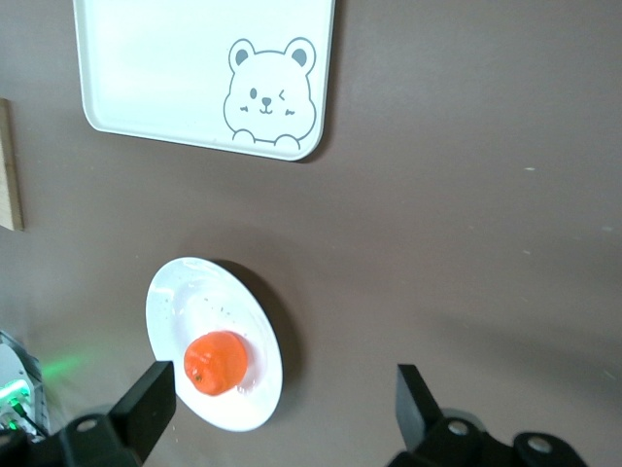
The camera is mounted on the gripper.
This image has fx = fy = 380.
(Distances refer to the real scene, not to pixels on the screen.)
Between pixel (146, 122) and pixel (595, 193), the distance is 476 mm.
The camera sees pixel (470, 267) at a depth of 316 mm.
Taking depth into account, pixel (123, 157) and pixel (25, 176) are 301 mm apart.
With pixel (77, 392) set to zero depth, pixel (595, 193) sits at -495 mm.
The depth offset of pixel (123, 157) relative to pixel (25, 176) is -155 mm.
